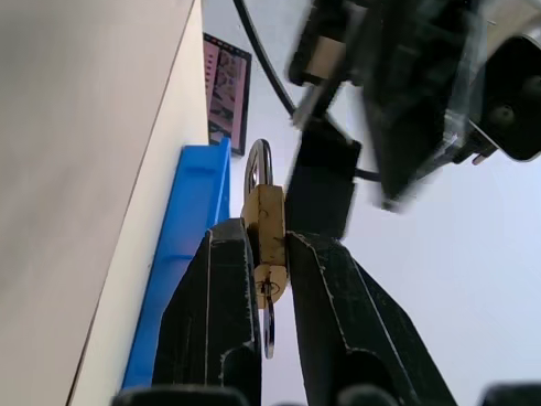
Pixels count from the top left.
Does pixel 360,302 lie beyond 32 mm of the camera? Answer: Yes
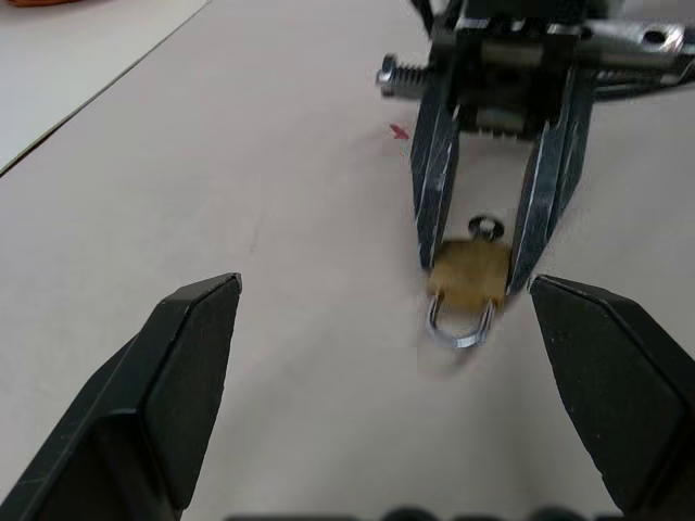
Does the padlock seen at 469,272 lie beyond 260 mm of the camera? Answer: No
